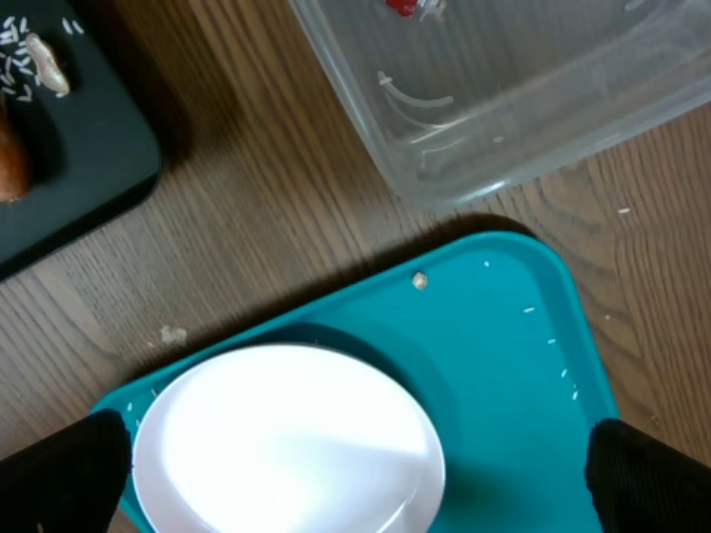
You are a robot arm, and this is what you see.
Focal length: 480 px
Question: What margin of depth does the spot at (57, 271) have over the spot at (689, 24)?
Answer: 3.6 centimetres

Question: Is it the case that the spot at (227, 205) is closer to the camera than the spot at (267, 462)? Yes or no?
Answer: Yes

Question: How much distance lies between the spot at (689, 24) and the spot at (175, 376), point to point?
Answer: 32.9 centimetres

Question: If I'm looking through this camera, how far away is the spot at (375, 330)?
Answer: 27.9 centimetres

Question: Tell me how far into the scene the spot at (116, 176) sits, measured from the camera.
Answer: 24.9 centimetres

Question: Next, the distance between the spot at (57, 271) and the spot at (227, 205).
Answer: 10.4 centimetres

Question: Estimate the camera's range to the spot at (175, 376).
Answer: 28.2 centimetres

